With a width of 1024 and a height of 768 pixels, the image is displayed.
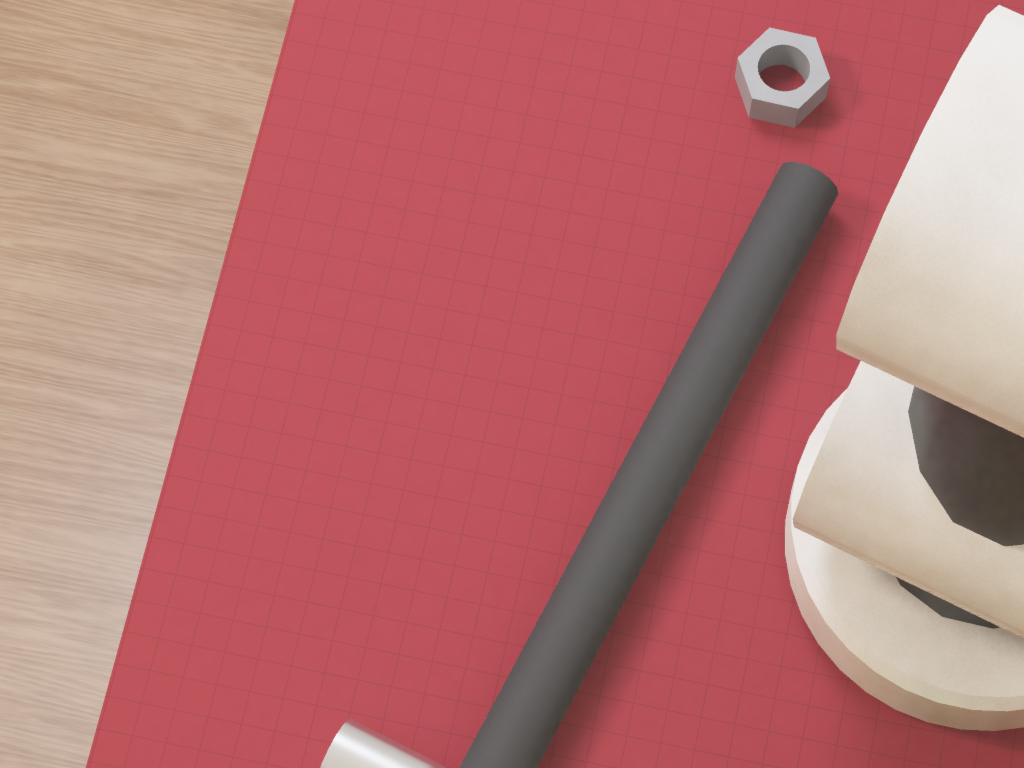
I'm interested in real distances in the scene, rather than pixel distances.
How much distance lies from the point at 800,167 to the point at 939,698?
0.216 meters

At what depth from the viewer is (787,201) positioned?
1.143 metres

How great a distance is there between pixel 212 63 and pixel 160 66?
3.4 centimetres

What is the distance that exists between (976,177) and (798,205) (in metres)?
0.335

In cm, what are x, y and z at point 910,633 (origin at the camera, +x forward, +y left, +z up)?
(107.1, -14.2, -8.9)

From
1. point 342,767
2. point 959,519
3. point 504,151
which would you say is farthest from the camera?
point 504,151

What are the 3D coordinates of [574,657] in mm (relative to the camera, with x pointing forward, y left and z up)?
(1079, -22, -98)

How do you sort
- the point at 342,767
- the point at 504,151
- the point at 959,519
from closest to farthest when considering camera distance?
the point at 959,519 → the point at 342,767 → the point at 504,151

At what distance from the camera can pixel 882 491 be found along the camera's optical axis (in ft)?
3.255

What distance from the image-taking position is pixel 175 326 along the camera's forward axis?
1.916 m

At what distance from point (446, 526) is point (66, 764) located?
752mm

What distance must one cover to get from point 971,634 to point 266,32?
3.382ft

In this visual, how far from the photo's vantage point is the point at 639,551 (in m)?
1.097

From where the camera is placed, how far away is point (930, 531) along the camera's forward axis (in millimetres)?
992

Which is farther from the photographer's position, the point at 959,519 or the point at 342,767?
the point at 342,767

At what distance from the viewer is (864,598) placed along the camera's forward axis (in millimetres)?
1075

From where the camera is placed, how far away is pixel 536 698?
1.071 metres

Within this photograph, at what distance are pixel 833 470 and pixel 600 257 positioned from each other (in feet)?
0.649

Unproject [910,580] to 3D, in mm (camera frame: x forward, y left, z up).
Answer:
(1029, -137, -67)

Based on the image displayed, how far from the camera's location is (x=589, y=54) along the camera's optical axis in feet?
3.920

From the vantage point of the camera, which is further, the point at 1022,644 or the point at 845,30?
the point at 845,30

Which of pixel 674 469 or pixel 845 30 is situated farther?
pixel 845 30

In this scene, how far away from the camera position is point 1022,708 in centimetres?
106.4
